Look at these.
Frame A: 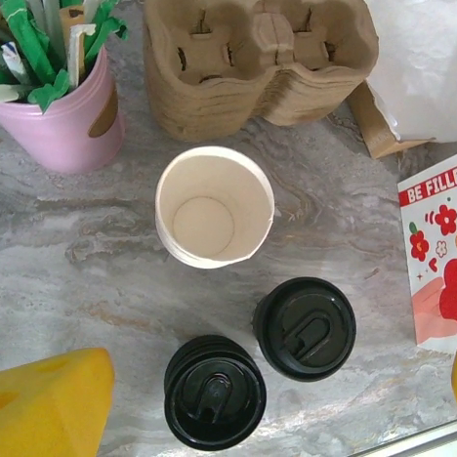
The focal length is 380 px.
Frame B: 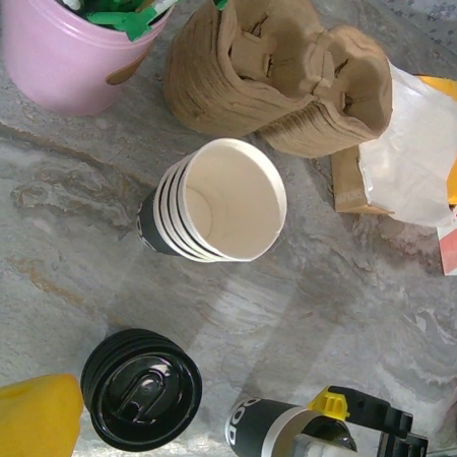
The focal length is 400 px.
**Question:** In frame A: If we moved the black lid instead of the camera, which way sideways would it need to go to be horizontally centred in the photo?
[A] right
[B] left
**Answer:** [B]

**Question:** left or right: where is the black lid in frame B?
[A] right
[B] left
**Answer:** [B]

